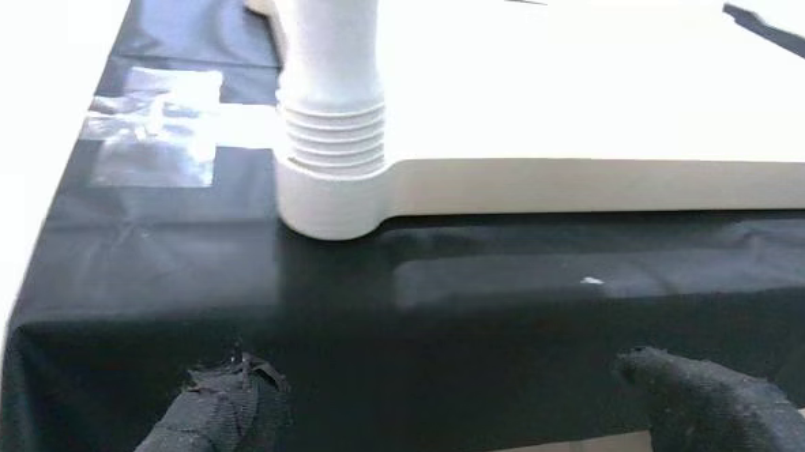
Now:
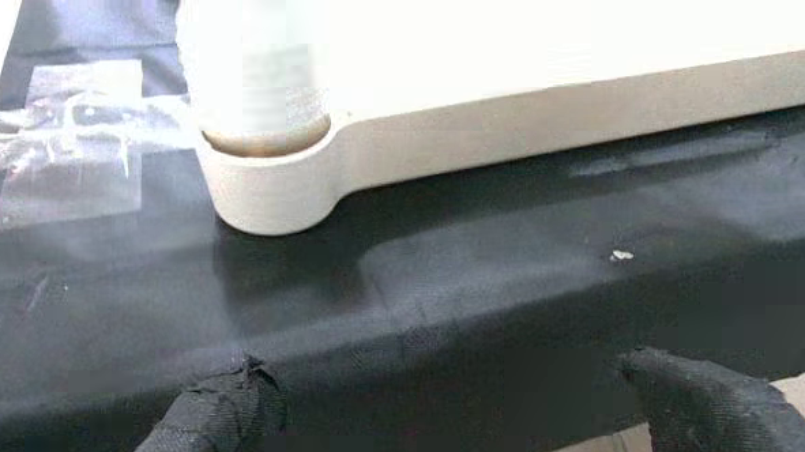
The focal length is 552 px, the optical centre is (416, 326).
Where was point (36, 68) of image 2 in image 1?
[133, 68]
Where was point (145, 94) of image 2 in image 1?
[221, 101]
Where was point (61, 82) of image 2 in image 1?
[153, 82]
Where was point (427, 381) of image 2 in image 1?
[421, 363]
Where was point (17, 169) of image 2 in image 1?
[111, 142]
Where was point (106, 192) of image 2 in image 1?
[182, 170]
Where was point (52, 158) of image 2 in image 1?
[140, 138]
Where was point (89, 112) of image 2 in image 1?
[173, 107]
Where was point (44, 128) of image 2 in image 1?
[135, 114]
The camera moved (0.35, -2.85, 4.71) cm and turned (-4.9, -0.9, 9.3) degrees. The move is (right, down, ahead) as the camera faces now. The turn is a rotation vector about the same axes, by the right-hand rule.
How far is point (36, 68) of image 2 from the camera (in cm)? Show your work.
Same point in image 1: (133, 68)
Lens distortion: small
Corrected for the turn = (133, 68) rotated by (4.9, 0.9, -9.3) degrees = (89, 62)
Parallax in x = 89 - 36 = 53 px
Pixels from centre = 89 - 416 = -327 px
Depth = (focal length * move right - pixels from centre * move ahead) / parallax = (552 * 0.35 - (-327) * 4.71) / 53 = (193.2 - (-1540.17)) / 53 = 1733.37 / 53 = 32.7 cm
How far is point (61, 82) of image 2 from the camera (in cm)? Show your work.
Same point in image 1: (153, 82)
Lens distortion: small
Corrected for the turn = (153, 82) rotated by (4.9, 0.9, -9.3) degrees = (113, 73)
Parallax in x = 113 - 61 = 52 px
Pixels from centre = 113 - 416 = -303 px
Depth = (focal length * move right - pixels from centre * move ahead) / parallax = (552 * 0.35 - (-303) * 4.71) / 52 = (193.2 - (-1427.13)) / 52 = 1620.33 / 52 = 31.2 cm
